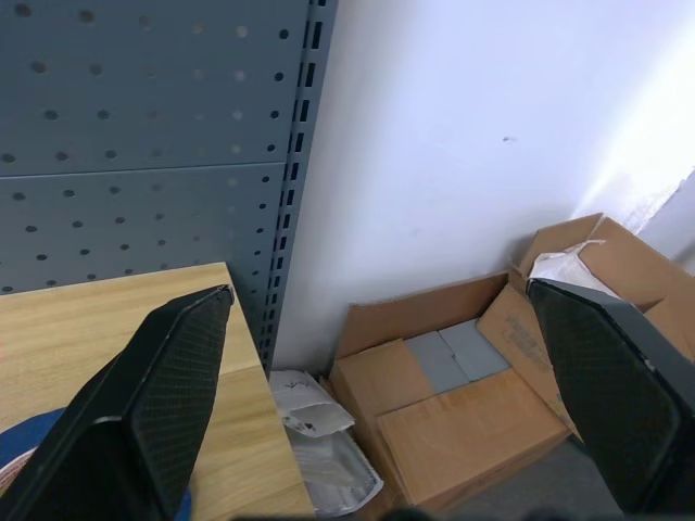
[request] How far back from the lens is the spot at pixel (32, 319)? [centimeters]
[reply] Approximately 30.4 centimeters.
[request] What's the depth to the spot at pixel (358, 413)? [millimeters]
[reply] Approximately 862 millimeters.
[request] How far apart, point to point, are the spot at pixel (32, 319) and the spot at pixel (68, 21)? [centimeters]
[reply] Approximately 20.6 centimeters.
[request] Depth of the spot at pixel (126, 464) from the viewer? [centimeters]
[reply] Approximately 6.2 centimeters.
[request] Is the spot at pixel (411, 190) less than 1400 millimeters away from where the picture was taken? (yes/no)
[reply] Yes.
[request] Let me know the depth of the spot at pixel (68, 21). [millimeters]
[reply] Approximately 212 millimeters.
